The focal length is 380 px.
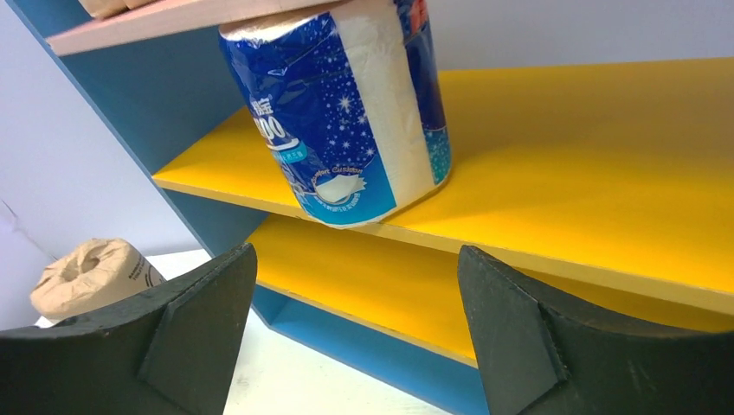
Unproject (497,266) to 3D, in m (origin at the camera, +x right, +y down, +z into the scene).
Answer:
(0.041, 0.019, 0.117)

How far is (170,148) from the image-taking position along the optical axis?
371 millimetres

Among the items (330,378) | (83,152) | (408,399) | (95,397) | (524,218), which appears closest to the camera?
(95,397)

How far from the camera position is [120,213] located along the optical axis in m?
0.68

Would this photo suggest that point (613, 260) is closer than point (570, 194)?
Yes

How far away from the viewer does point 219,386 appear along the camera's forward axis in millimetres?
112

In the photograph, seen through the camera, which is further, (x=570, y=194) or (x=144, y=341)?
(x=570, y=194)

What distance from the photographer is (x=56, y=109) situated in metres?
0.54

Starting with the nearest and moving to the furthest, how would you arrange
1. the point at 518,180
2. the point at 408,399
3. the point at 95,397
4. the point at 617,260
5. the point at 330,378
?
1. the point at 95,397
2. the point at 617,260
3. the point at 518,180
4. the point at 408,399
5. the point at 330,378

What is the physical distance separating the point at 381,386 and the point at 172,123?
36.0 cm

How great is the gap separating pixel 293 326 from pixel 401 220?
1.160ft

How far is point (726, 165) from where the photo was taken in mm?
178

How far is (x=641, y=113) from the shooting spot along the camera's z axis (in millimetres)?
225

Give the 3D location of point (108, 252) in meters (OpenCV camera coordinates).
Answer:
(-0.274, 0.049, 0.399)

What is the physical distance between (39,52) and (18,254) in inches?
18.06

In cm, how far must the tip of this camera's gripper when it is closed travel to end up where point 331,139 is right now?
6.2

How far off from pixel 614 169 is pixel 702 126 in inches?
2.21

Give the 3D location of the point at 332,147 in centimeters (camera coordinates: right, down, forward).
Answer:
(-1.5, -2.9, 18.5)

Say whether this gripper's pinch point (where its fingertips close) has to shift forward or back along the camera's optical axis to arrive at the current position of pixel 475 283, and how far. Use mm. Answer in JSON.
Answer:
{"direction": "back", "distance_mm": 20}

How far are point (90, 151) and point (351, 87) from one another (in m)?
0.60

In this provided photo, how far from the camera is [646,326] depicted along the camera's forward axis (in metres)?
0.07

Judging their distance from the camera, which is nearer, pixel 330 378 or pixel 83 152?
pixel 330 378

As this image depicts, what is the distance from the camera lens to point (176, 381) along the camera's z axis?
0.09 m

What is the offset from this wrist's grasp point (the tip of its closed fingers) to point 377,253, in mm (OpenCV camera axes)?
(17, 29, 235)

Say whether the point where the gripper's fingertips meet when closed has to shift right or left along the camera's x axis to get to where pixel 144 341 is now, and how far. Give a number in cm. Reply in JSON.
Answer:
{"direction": "left", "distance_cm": 4.1}

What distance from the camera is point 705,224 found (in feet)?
0.52

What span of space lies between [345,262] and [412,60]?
248 millimetres
